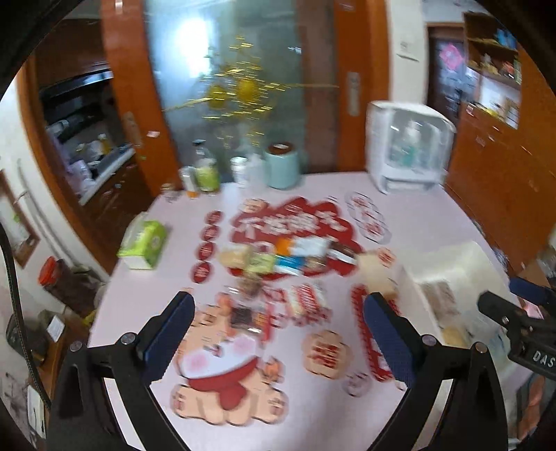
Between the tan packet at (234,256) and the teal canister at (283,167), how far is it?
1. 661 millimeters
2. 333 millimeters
2. 333 millimeters
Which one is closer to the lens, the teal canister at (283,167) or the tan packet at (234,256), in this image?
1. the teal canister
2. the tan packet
2. the tan packet
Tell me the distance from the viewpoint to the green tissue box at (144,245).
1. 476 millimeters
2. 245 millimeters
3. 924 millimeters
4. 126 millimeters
1. 476 millimeters
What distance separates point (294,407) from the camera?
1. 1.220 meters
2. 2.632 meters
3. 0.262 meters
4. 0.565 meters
3. 0.262 meters
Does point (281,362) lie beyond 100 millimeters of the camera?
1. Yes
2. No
1. Yes
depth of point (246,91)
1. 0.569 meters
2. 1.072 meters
1. 0.569 meters
